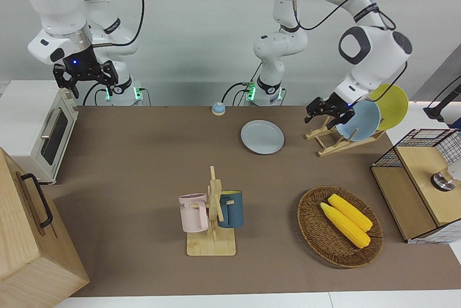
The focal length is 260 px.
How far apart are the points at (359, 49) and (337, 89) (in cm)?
11.4
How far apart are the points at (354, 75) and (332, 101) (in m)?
0.101
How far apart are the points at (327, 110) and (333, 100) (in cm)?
4.5
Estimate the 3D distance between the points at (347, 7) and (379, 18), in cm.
10.2
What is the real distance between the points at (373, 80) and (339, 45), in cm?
14.2
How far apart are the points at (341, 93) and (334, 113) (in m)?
0.138
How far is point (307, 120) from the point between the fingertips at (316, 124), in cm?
5.2
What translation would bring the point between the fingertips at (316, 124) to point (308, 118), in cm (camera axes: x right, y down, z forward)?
-4.1, -1.7, -3.2
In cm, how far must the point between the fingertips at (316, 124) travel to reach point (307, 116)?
6.0
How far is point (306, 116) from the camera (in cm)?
91.4
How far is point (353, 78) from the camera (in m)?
0.753
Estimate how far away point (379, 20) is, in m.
0.790
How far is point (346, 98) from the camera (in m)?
0.746
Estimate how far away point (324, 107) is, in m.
0.858
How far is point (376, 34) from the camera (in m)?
0.698
